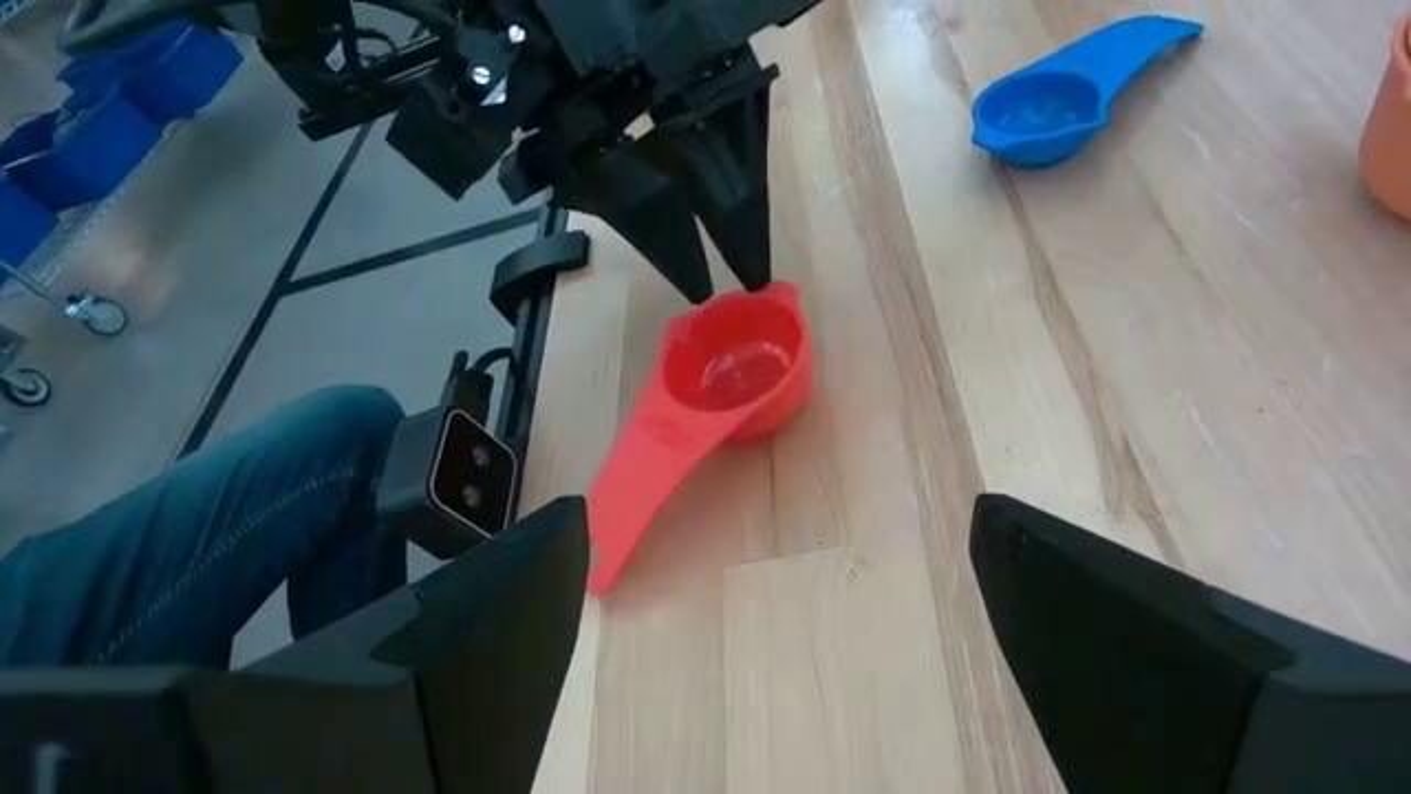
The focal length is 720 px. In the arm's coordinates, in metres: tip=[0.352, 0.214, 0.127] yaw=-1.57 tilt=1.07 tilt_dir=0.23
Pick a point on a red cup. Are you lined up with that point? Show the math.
Red cup: pixel (728, 389)
Going straight down, the gripper lands at: (918, 724)
Offset right in the image ≈ -0.050 m
Offset up in the image ≈ 0.127 m
Image right, in the arm's axes = (cos(yaw), sin(yaw)) = (cos(-1.57), sin(-1.57)) = (0.001, -1.000)
Image up, in the arm's axes = (-sin(yaw), cos(yaw)) = (1.000, 0.001)
Move = offset right * image right + offset up * image up = -0.050 * (0.001, -1.000) + 0.127 * (1.000, 0.001) = (0.127, 0.050) m
New position = tip + move = (0.352, 0.214) + (0.127, 0.050) = (0.479, 0.264) m
Distance to move = sqrt(0.127^2 + 0.050^2) = 0.136 m
Lined up (within 0.02 m)? 0.136 >= 0.02, so no
